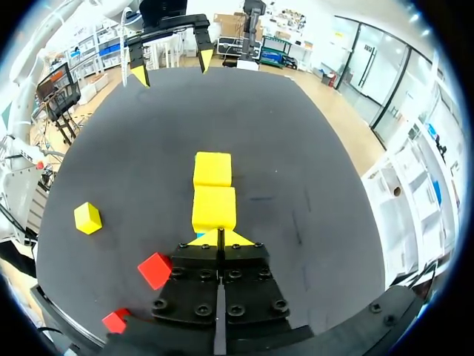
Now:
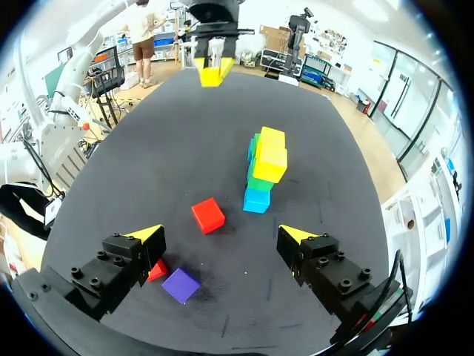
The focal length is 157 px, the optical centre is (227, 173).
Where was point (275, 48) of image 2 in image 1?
[231, 34]
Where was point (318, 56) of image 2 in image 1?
[277, 37]
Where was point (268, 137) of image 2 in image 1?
[206, 170]
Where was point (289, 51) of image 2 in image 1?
[245, 35]
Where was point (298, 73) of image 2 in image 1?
[257, 56]
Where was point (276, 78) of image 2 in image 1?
[234, 64]
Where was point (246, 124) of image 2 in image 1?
[193, 132]
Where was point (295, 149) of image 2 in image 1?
[257, 153]
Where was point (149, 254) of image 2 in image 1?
on the gripper
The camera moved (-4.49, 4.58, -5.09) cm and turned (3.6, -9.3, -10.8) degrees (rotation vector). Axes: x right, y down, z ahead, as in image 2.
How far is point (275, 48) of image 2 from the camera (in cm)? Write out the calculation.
Same point in image 1: (231, 34)
Lens distortion: too large to triangulate
Depth by eye: about 254.6 cm
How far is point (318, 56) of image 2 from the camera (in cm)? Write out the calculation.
Same point in image 1: (277, 37)
Lens distortion: too large to triangulate
Depth by eye: about 259.9 cm
